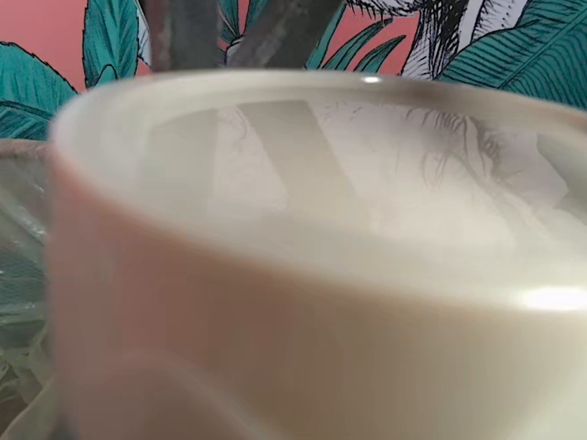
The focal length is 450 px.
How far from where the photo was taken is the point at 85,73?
2.185 ft

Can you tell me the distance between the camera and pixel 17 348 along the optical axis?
1.144 ft

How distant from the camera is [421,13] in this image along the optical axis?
55.8 cm

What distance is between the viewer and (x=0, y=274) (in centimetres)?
31.2

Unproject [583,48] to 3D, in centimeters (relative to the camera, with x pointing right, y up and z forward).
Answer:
(37.5, 20.5, 49.6)

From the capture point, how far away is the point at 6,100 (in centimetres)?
58.6

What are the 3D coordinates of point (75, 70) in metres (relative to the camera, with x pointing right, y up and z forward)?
(-0.284, 0.193, 0.653)

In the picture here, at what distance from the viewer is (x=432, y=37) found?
57.5 cm

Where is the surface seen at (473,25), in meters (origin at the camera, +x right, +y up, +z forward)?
(0.239, 0.243, 0.538)

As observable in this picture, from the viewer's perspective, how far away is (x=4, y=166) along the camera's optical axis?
262 millimetres

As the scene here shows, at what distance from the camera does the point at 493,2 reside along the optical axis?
50.7 cm

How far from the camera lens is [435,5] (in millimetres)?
542
